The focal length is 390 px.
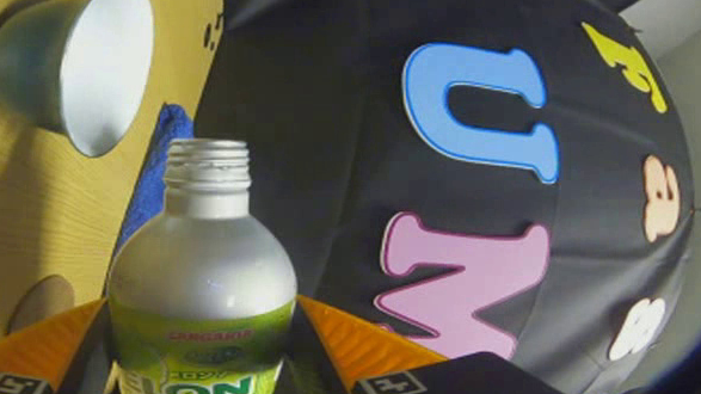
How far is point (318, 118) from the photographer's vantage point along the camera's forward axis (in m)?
0.537

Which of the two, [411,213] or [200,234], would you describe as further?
[411,213]

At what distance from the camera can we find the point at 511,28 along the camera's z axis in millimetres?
550

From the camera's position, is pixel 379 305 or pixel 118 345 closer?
pixel 118 345

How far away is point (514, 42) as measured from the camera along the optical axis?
0.560m

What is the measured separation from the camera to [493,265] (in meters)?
0.527

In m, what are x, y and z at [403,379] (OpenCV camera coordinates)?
(0.018, 0.053, 0.090)

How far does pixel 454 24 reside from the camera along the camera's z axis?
555 mm

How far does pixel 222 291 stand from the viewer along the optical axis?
3.93 inches

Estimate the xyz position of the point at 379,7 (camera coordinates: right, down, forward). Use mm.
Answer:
(72, -335, 551)

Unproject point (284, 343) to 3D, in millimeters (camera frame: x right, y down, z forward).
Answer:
(-19, 58, 124)

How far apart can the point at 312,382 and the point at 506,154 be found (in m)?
0.541

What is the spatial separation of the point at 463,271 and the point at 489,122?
0.249m

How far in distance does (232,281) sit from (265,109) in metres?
0.474

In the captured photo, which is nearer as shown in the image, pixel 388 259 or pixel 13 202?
pixel 13 202

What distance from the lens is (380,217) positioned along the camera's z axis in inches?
20.19

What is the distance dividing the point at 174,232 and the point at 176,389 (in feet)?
0.202

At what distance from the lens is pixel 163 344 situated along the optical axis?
96mm

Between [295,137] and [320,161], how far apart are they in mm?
54

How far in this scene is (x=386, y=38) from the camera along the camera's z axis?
0.575 m
